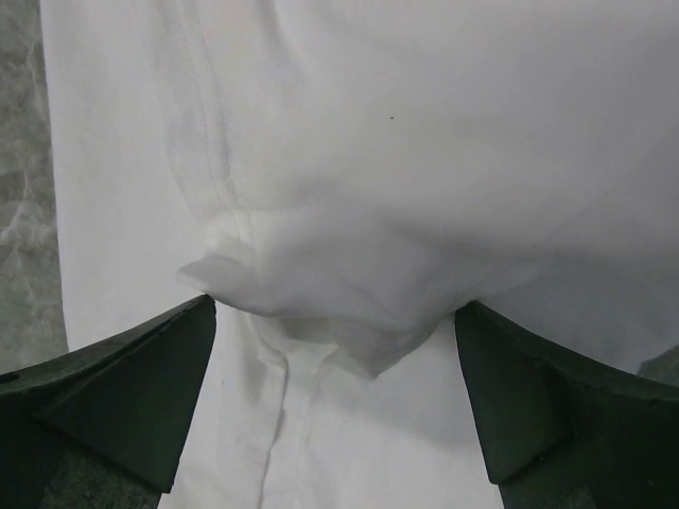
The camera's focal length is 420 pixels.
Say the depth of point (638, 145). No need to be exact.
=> 5 in
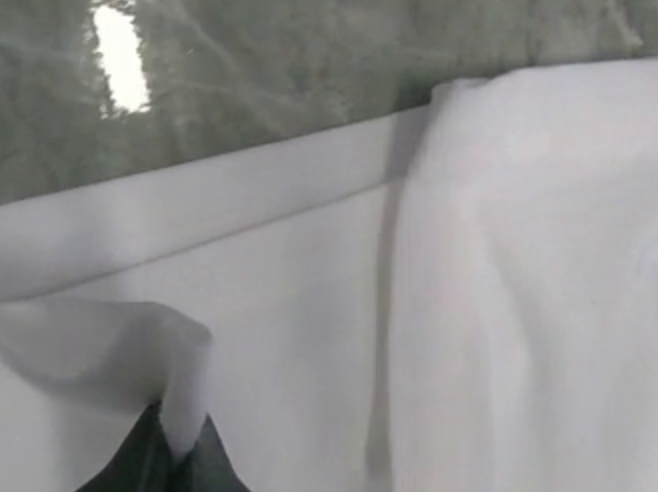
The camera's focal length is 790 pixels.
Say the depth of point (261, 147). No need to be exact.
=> 7 in
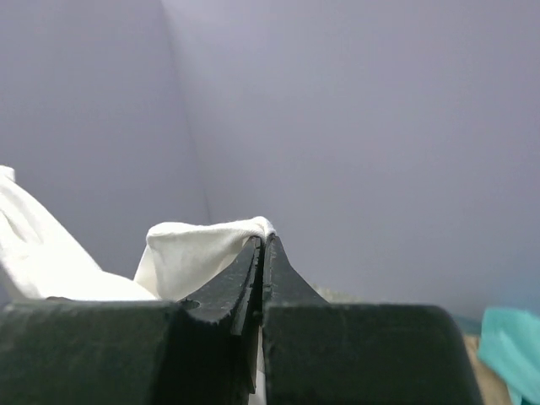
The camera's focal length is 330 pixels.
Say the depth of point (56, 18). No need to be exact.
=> 29 in
